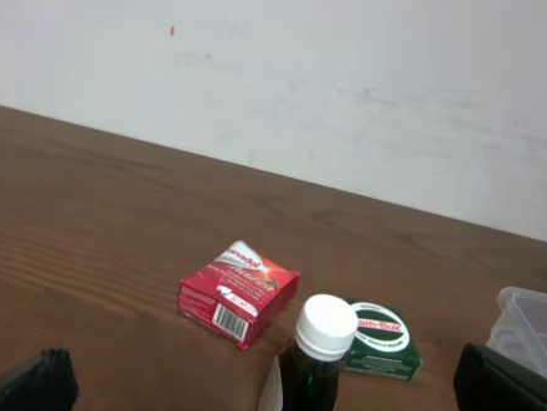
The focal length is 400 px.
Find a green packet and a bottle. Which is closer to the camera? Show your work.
Green packet: pixel (383, 355), depth: about 31.5 cm
Bottle: pixel (300, 386), depth: about 21.4 cm
Comparison: 21.4 < 31.5
Answer: bottle
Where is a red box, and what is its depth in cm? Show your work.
Location: (235, 293)
Endpoints: (202, 268), (276, 314)
Size in the image = sqrt((276 - 202)^2 + (314 - 268)^2) = 87 px
Physical size: about 7.3 cm
Depth = focal length * physical size / size in the image = 400 * 7.3 / 87 = 33.6 cm
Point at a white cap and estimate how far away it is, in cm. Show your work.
Location: (329, 318)
Endpoints: (311, 356), (339, 300)
Size in the image = sqrt((339 - 311)^2 + (356 - 300)^2) = 63 px
Physical size: about 3.3 cm
Depth = focal length * physical size / size in the image = 400 * 3.3 / 63 = 21.0 cm
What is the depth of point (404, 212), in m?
0.601
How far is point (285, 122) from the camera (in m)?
0.582
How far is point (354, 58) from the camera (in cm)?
52.7
